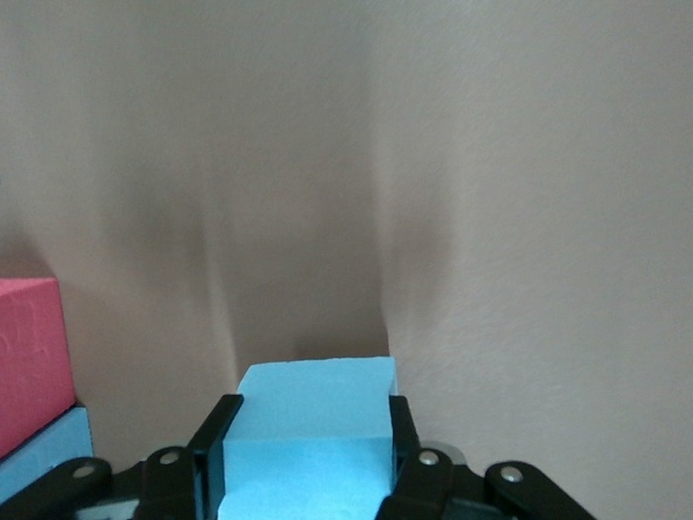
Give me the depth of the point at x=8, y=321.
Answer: I'd say 17.2 centimeters.
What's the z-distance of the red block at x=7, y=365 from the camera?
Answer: Estimated at 17.1 centimeters.
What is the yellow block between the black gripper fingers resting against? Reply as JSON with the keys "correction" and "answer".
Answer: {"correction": "The block between the black gripper fingers is light blue, not yellow.", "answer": "It is between the two black fingers; nothing else is clearly seen touching it."}
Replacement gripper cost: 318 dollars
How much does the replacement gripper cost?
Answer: The replacement gripper costs 318 dollars.
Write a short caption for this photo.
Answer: Robot gripper with foam blocks
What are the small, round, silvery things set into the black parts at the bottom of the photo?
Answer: Screw or bolt heads
